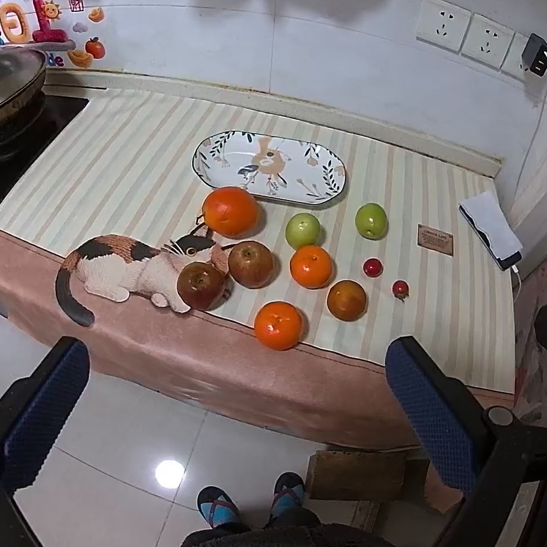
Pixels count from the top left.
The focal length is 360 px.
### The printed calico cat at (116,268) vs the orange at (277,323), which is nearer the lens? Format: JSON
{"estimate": "orange"}

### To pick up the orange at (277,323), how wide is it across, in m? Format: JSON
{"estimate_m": 0.063}

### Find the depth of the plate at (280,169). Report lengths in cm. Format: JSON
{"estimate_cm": 65.8}

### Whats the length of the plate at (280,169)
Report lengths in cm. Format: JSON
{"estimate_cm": 27.9}

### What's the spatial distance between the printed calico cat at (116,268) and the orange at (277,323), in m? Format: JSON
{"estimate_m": 0.265}

